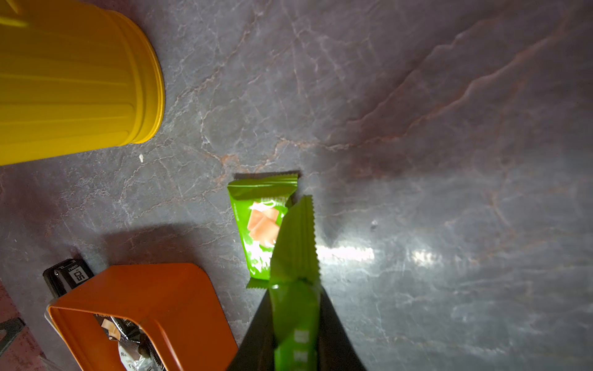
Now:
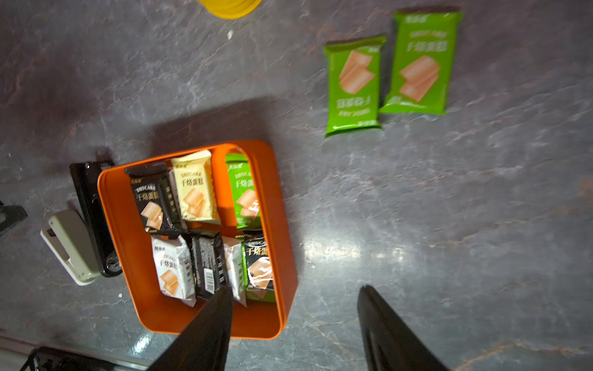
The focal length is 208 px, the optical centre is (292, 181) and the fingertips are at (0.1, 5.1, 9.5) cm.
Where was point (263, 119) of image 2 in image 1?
[191, 244]
